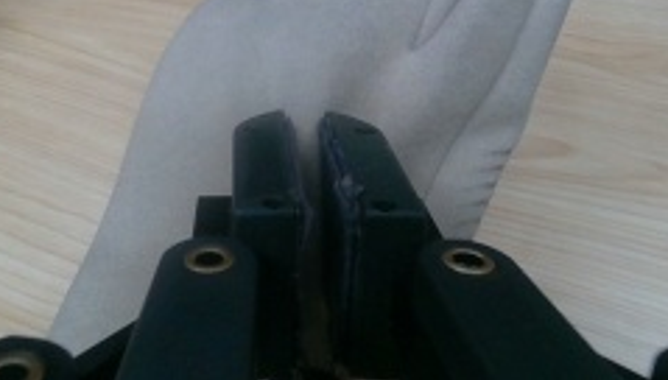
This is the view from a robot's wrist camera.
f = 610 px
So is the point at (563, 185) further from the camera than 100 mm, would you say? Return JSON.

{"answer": true}

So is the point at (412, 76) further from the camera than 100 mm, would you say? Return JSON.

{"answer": true}

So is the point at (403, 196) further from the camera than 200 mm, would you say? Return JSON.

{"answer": false}

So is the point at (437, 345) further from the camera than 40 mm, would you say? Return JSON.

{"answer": true}

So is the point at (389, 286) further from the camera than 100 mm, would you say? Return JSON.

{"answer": false}

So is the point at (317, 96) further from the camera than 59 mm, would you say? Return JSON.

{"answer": true}

